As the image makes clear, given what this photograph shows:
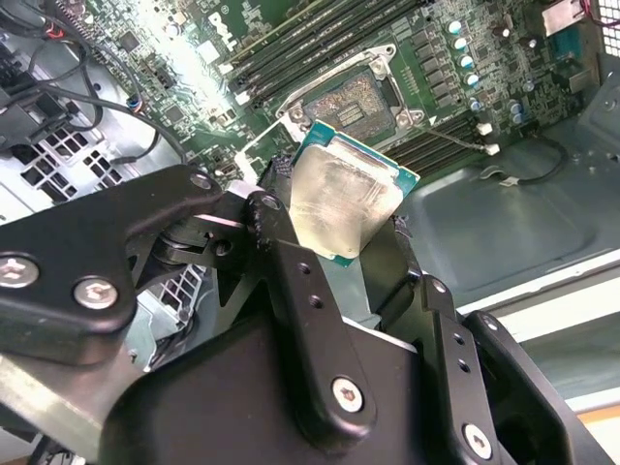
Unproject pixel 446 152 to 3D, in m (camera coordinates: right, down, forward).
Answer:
(0.116, -0.066, 0.321)

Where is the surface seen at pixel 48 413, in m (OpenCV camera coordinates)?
(-0.037, 0.026, 0.055)

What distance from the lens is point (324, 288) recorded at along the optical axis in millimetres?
85

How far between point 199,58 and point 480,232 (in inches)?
9.51

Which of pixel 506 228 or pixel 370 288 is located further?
pixel 506 228

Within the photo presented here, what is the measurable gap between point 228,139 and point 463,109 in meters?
0.19

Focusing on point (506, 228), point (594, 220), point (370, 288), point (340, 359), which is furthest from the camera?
point (506, 228)

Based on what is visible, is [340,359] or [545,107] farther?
[545,107]

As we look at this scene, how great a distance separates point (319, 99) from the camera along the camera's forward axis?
0.30 meters

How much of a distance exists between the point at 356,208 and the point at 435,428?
0.297 ft

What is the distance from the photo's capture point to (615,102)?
230mm

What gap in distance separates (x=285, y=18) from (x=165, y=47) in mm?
91

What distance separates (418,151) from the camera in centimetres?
32.1

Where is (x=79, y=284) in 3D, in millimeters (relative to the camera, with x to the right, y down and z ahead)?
(-36, 8, 60)

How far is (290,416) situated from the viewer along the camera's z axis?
0.06m

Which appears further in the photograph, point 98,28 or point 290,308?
point 98,28

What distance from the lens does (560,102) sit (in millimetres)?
298

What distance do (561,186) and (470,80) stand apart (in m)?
0.10

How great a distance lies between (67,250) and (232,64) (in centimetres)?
24.0

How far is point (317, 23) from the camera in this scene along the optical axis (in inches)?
10.55

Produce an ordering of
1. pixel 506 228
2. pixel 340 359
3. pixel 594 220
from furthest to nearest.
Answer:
pixel 506 228
pixel 594 220
pixel 340 359

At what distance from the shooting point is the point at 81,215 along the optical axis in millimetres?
73

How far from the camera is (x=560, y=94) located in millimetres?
294
